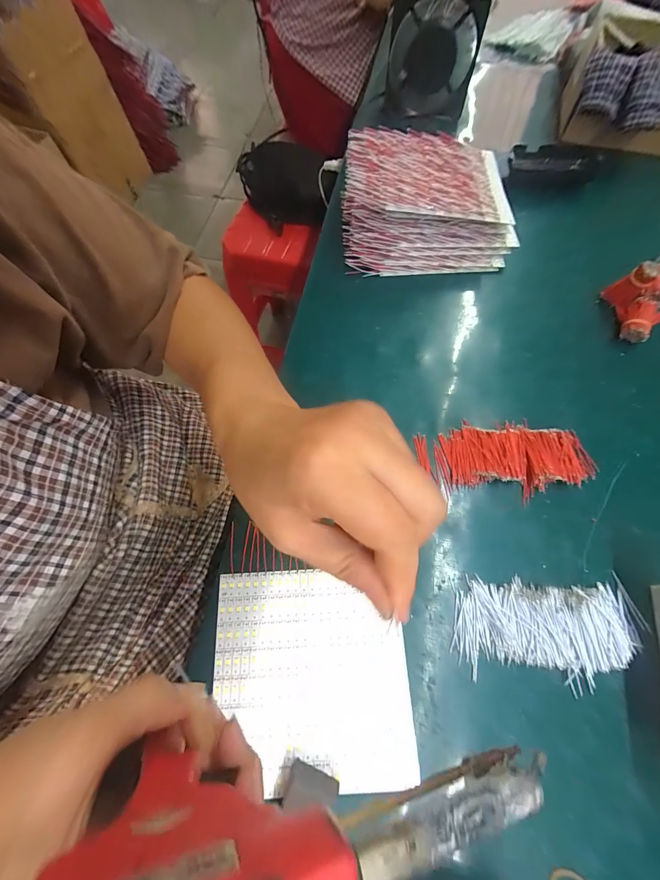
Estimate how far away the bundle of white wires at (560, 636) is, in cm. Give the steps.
Edges: (452, 627), (646, 624)
Physical size: about 14.4 cm
Size in pixels = sqrt((646 - 452)^2 + (627 - 624)^2) = 194 px
Focal length: about 330 px
Depth = focal length * physical size / size in pixels = 330 * 14.4 / 194 = 24.5 cm
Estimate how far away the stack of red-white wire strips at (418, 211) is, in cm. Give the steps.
Edges: (340, 209), (511, 209)
Physical size: about 20.7 cm
Size in pixels = 511 - 340 = 171 px
Depth = focal length * physical size / size in pixels = 330 * 20.7 / 171 = 39.9 cm
